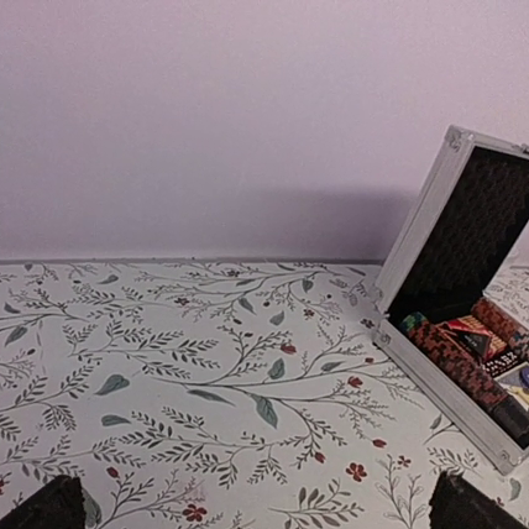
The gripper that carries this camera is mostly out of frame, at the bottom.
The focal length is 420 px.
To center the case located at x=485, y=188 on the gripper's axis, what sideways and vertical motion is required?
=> 21.9 centimetres to the right and 2.2 centimetres up
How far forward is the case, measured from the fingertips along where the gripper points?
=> ~30.5 centimetres
